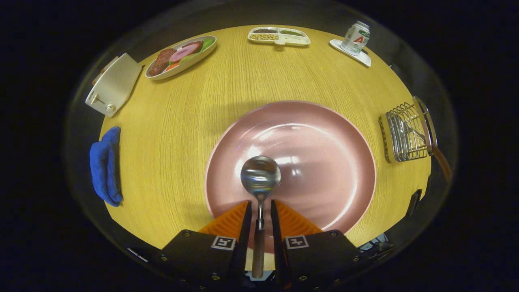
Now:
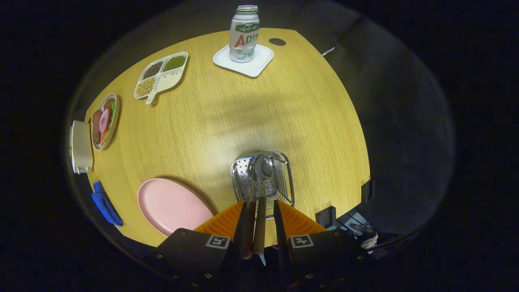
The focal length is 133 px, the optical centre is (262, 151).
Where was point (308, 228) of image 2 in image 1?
on the gripper
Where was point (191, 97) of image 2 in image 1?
[325, 59]
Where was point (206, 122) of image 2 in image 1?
[347, 80]
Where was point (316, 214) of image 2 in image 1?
[412, 195]
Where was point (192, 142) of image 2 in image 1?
[339, 90]
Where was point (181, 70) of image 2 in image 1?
[304, 38]
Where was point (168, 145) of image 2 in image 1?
[308, 84]
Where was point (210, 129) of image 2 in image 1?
[353, 87]
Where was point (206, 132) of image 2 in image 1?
[351, 87]
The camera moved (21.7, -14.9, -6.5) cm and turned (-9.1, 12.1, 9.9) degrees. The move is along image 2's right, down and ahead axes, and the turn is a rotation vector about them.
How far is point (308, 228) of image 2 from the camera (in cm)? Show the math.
In image 1: it moves with the camera, so can't triangulate
Depth: about 8.0 cm
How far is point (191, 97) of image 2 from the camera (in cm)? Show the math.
In image 1: (325, 59)
Lens distortion: too large to triangulate
Depth: about 24.9 cm
